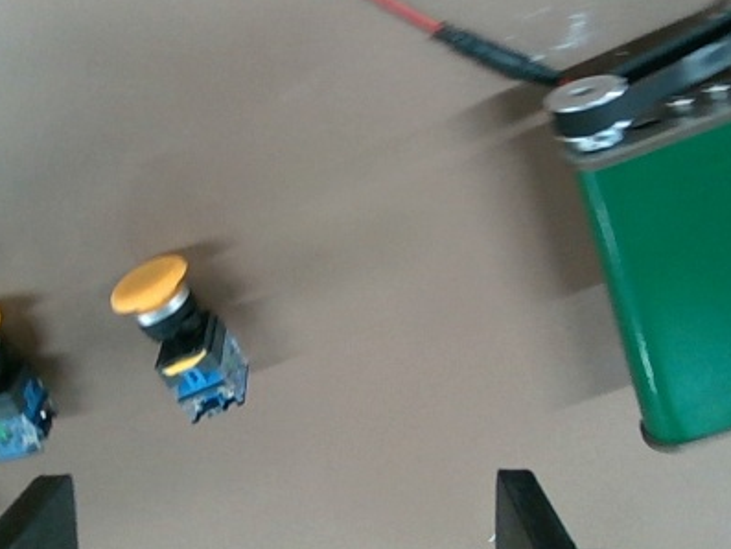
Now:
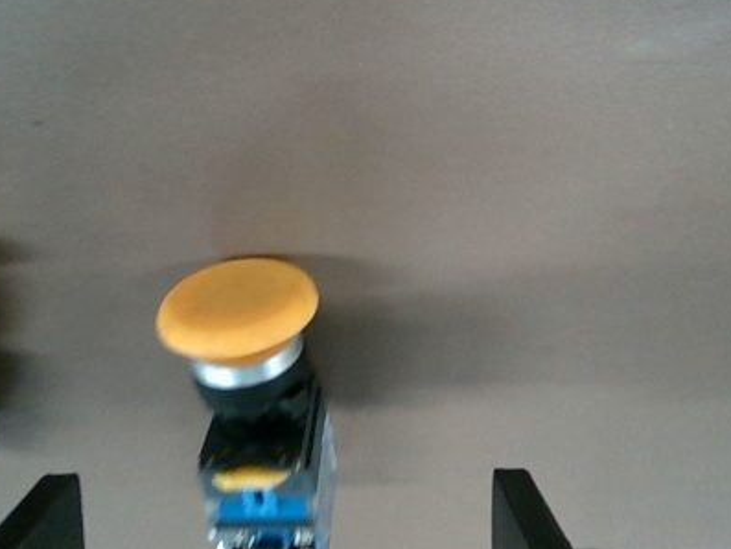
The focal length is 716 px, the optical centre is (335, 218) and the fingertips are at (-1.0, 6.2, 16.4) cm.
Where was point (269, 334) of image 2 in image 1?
[164, 288]
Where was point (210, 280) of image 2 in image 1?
[133, 275]
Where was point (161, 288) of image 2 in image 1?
[113, 290]
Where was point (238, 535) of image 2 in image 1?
[194, 403]
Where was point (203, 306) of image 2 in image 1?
[130, 287]
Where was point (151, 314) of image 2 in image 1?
[114, 306]
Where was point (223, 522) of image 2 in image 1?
[182, 397]
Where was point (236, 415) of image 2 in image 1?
[165, 337]
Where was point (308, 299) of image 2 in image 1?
[180, 266]
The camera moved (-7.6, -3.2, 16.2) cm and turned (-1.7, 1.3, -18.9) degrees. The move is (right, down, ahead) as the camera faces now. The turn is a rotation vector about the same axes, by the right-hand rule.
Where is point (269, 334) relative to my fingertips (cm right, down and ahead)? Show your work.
Match in image 1: (164, 288)
Lens distortion: small
With the camera's turn undone = (164, 288) rotated by (1.7, -1.3, 18.9) degrees = (137, 205)
Shift in x = 137 − 269 = -132 px
Pixels from centre = 137 − 335 = -198 px
Depth = (focal length × move right − pixels from centre × move ahead) / shift = (716 × (-7.6) − (-198) × 16.2) / (-132) = (-5441.6 − (-3207.6)) / (-132) = -2234 / (-132) = 16.9 cm
Right of the camera = (x − centre x) × depth / focal length = (269 − 335) × 16.9 / 716 = -1.6 cm
Down from the camera = (y − centre y) × depth / focal length = (334 − 218) × 16.9 / 716 = 2.7 cm
Offset = (right, down, depth) − fingertips = (-1.6, 2.7, 16.9) − (-1.0, 6.2, 16.4) = (-0.6, -3.5, 0.5) cm
Between the fingers? no
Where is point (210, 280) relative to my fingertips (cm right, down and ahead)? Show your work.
Match in image 1: (133, 275)
Lens distortion: small
With the camera's turn undone = (133, 275) rotated by (1.7, -1.3, 18.9) degrees = (112, 183)
Shift in x = 112 − 210 = -98 px
Pixels from centre = 112 − 335 = -223 px
Depth = (focal length × move right − pixels from centre × move ahead) / shift = (716 × (-7.6) − (-223) × 16.2) / (-98) = (-5441.6 − (-3612.6)) / (-98) = -1829 / (-98) = 18.7 cm
Right of the camera = (x − centre x) × depth / focal length = (210 − 335) × 18.7 / 716 = -3.3 cm
Down from the camera = (y − centre y) × depth / focal length = (280 − 218) × 18.7 / 716 = 1.6 cm
Offset = (right, down, depth) − fingertips = (-3.3, 1.6, 18.7) − (-1.0, 6.2, 16.4) = (-2.3, -4.6, 2.3) cm
Between the fingers? no
